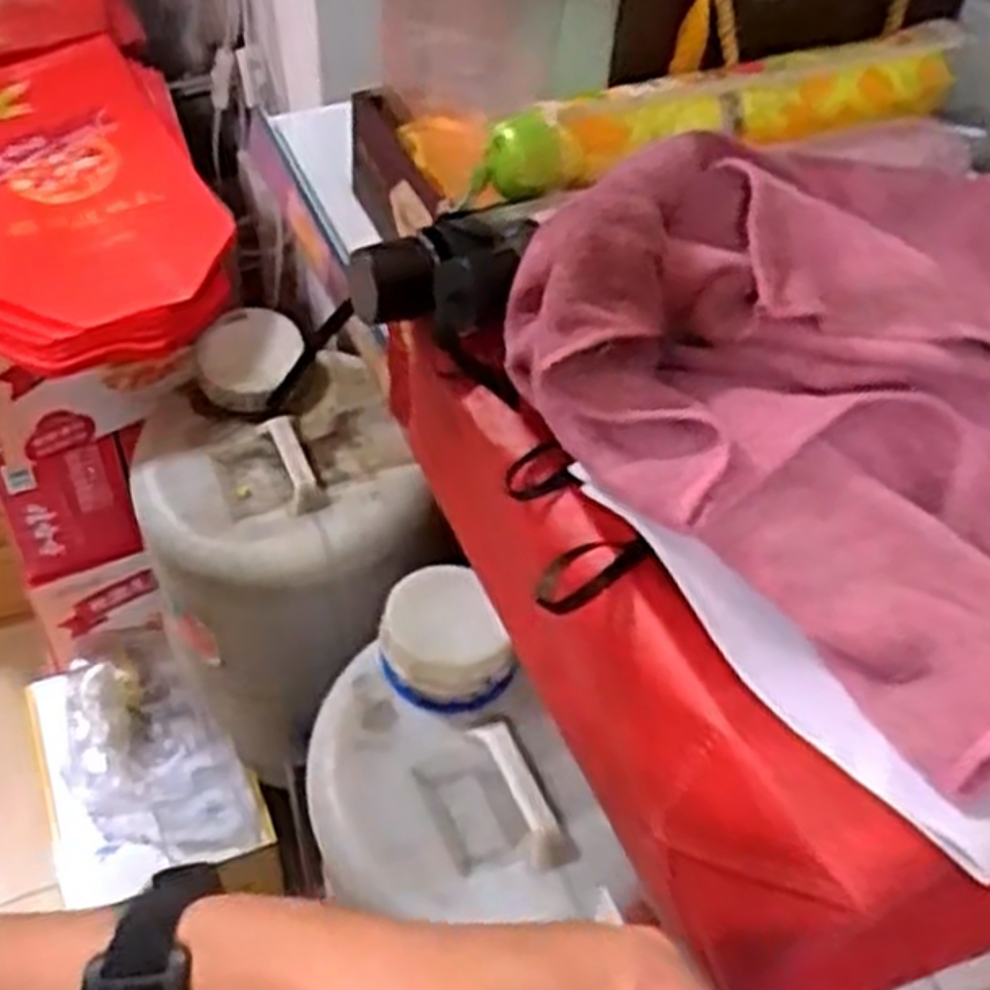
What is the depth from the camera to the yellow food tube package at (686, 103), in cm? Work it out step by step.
Opposite edges: (418, 168), (951, 67)
Physical size across the line of sight ≈ 25.9 cm
Size in the image = √((951 - 418)² + (168 - 67)²) = 542 px
Focal length ≈ 1200 px
Distance = focal length × physical size / size in the image = 1200 × 25.9 / 542 = 57.3 cm
